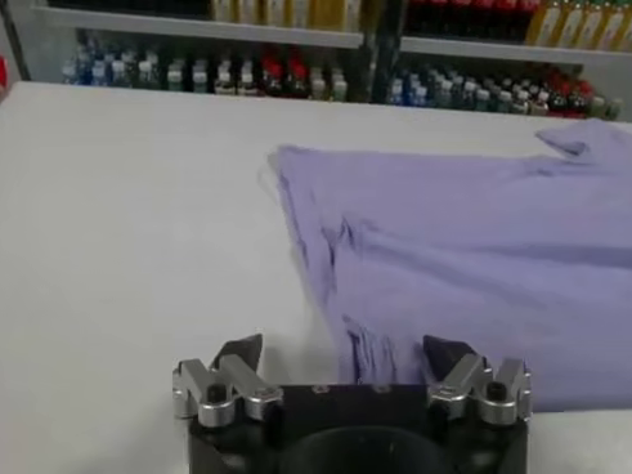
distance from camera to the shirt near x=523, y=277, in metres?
0.308 m
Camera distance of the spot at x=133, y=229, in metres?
0.307 m
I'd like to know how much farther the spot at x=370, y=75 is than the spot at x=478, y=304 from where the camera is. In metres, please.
0.951 m
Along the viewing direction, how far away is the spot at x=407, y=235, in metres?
0.333 m
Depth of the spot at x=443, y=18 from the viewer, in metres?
1.273 m
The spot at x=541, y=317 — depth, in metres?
0.275 m
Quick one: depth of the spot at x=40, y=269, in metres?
0.267 m
